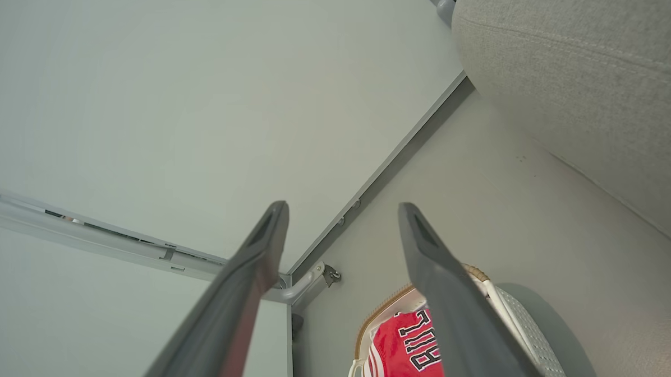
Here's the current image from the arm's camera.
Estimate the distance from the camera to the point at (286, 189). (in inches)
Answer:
31.9
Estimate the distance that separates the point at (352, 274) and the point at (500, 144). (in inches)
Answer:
21.0
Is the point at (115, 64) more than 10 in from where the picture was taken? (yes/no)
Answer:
yes
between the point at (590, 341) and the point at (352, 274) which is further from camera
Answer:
point at (352, 274)
